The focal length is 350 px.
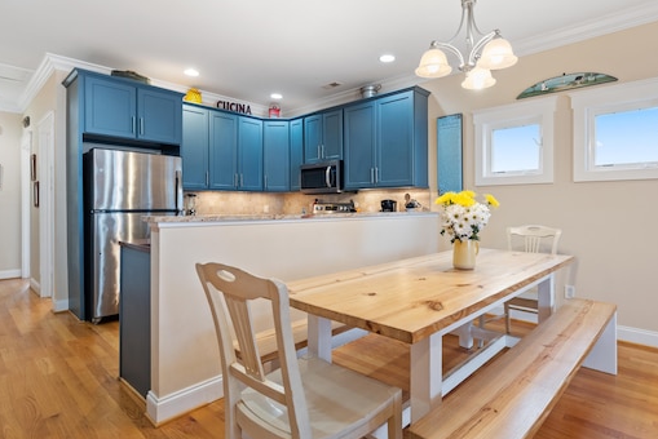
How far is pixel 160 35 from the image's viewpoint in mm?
3210

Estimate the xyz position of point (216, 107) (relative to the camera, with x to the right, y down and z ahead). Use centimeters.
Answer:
(-152, -154, 490)

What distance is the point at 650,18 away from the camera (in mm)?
2460

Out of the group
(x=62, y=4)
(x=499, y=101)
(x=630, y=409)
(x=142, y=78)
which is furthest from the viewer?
(x=142, y=78)

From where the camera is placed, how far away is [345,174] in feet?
14.6

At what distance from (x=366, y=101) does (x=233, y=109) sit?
2.07 m

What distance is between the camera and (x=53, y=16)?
2.92 metres

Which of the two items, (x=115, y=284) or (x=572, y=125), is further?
(x=115, y=284)

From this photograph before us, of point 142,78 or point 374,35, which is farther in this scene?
point 142,78

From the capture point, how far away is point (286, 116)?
5.77 meters

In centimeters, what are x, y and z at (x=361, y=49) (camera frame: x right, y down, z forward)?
(33, -169, 341)

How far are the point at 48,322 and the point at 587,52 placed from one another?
5491 mm

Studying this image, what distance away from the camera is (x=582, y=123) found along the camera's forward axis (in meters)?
2.82

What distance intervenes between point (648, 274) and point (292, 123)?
4415mm

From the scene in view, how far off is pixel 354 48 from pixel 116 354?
332 cm

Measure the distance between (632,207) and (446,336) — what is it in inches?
71.8

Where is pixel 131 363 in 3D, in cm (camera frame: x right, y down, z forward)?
(-118, 86, 225)

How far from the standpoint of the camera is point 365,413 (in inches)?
44.6

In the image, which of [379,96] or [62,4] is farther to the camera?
[379,96]

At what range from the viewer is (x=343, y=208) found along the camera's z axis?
4.85m

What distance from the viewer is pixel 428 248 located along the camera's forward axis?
373cm

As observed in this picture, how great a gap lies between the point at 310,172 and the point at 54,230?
2887mm

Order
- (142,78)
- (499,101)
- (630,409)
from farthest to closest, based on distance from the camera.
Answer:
(142,78), (499,101), (630,409)
